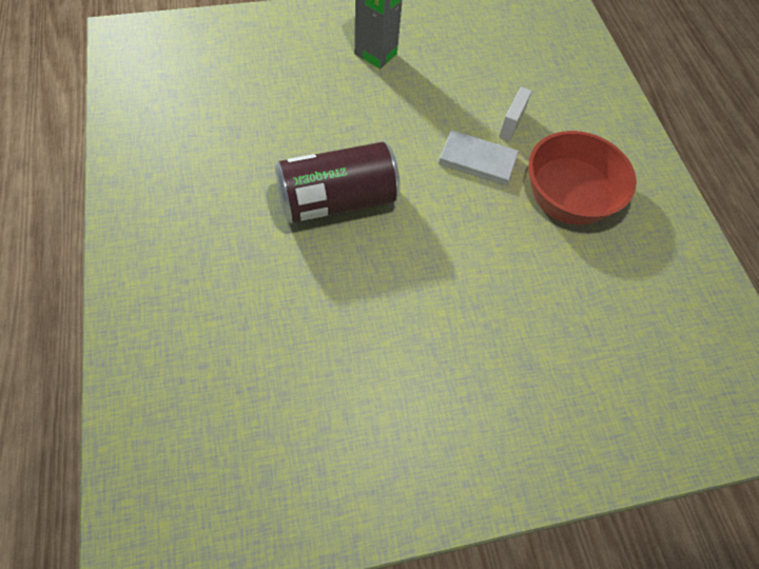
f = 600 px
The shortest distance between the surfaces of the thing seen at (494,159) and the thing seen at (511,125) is 2.0 cm.
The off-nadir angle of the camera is 28 degrees.
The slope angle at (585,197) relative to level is 0 degrees.
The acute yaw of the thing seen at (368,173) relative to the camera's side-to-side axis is 16 degrees.
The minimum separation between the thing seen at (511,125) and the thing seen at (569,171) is 3.7 cm.
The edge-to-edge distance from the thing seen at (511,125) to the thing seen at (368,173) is 15.1 cm.
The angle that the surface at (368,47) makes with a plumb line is 0 degrees.
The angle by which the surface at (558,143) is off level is 71 degrees.
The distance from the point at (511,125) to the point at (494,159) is 4.7 cm.
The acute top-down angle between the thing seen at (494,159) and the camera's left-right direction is 20 degrees.
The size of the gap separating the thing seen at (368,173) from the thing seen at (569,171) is 14.5 cm.
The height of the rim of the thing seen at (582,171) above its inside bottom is 3.0 cm.
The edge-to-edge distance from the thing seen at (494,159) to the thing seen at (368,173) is 6.6 cm.
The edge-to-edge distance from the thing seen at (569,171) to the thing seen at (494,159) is 2.0 cm.
